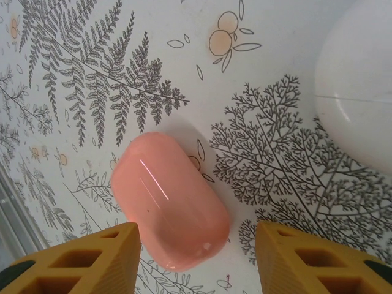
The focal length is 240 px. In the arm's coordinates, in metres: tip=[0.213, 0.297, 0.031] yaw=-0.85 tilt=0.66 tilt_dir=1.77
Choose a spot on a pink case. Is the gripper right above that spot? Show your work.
Pink case: at (172, 203)
Spot straight below the gripper: (198, 234)
Offset right in the picture ≈ -0.013 m
Offset up in the picture ≈ 0.010 m
Picture right, in the arm's axes = (cos(yaw), sin(yaw)) = (cos(-0.85), sin(-0.85)) = (0.660, -0.751)
Picture up, in the arm's axes = (-sin(yaw), cos(yaw)) = (0.751, 0.660)
Move = offset right × picture right + offset up × picture up = -0.013 × (0.660, -0.751) + 0.010 × (0.751, 0.660) = (-0.001, 0.016) m
Target = tip + move = (0.213, 0.297) + (-0.001, 0.016) = (0.212, 0.313) m
Length of the move = √((-0.001)² + 0.016²) = 0.016 m
Lined up (within 0.02 m)? 0.016 < 0.02, so yes
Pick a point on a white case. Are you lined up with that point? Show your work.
White case: at (361, 86)
Spot straight below the gripper: (198, 234)
Offset right in the picture ≈ 0.049 m
Offset up in the picture ≈ 0.053 m
Picture right, in the arm's axes = (cos(yaw), sin(yaw)) = (cos(-0.85), sin(-0.85)) = (0.660, -0.751)
Picture up, in the arm's axes = (-sin(yaw), cos(yaw)) = (0.751, 0.660)
Move = offset right × picture right + offset up × picture up = 0.049 × (0.660, -0.751) + 0.053 × (0.751, 0.660) = (0.072, -0.002) m
Target = tip + move = (0.213, 0.297) + (0.072, -0.002) = (0.285, 0.295) m
Length of the move = √(0.072² + (-0.002)²) = 0.072 m
Lined up (within 0.02 m)? 0.072 ≥ 0.02, so no
